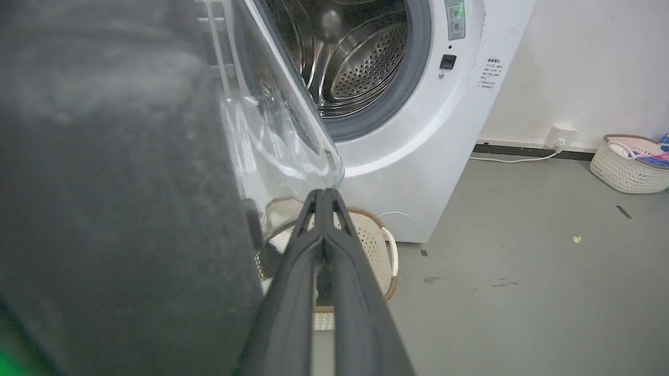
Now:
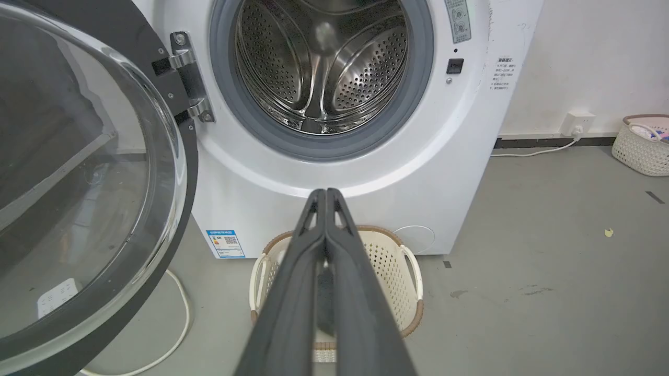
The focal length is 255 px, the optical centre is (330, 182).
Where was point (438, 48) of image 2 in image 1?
[434, 43]
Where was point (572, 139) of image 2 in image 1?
[554, 150]
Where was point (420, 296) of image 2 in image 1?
[395, 273]
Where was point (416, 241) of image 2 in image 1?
[397, 226]
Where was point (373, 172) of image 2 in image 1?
[363, 156]
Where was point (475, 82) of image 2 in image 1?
[464, 79]
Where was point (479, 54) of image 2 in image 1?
[471, 52]
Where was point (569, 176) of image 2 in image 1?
[547, 184]
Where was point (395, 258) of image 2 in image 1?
[376, 240]
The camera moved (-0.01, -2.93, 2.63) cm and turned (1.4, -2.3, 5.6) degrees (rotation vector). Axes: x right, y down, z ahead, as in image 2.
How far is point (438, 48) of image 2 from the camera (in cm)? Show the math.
Same point in image 1: (434, 43)
Lens distortion: small
Corrected for the turn = (434, 43) rotated by (-1.4, 2.3, -5.6) degrees = (431, 39)
Parallax in y = 39 - 48 = -9 px, too small to triangulate
Estimated depth ~ 36.9 cm
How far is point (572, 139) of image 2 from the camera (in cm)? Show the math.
Same point in image 1: (554, 150)
Lens distortion: too large to triangulate
Estimated depth ~ 99.7 cm
